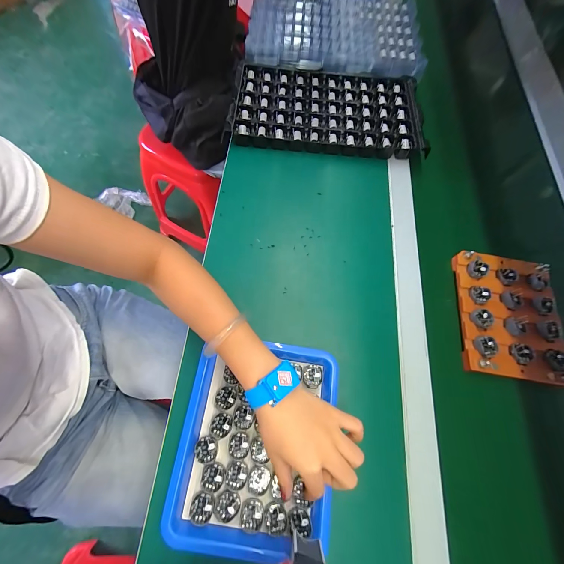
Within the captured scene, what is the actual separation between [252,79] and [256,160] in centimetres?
17.2

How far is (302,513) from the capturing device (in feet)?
1.008

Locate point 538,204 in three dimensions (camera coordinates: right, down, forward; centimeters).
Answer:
(107.5, -32.4, 119.6)

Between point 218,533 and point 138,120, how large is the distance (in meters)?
1.581

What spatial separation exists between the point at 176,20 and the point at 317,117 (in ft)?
1.242

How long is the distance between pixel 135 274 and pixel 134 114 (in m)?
1.407

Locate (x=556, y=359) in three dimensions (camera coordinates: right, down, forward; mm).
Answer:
(382, 108, 399)

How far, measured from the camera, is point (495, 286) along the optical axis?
43.7cm

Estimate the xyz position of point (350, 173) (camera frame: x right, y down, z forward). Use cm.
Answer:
(12.3, -19.6, 50.3)

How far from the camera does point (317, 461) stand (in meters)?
0.260

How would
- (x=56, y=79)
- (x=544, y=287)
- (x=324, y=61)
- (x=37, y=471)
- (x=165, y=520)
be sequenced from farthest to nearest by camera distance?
(x=56, y=79)
(x=324, y=61)
(x=544, y=287)
(x=37, y=471)
(x=165, y=520)

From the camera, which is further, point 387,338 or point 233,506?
point 387,338

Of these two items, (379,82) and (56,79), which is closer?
(379,82)

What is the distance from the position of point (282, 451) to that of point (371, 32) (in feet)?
2.580

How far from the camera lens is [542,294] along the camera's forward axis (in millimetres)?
435

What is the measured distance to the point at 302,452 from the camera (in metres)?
0.260

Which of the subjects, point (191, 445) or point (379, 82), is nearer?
point (191, 445)

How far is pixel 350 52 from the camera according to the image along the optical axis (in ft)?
1.838

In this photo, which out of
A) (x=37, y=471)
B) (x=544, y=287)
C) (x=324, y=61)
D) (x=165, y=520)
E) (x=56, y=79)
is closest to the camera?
(x=165, y=520)

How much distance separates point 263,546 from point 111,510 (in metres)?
0.267

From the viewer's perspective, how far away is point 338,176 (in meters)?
0.498

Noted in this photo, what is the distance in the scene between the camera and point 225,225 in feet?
1.459

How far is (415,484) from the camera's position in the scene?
344mm
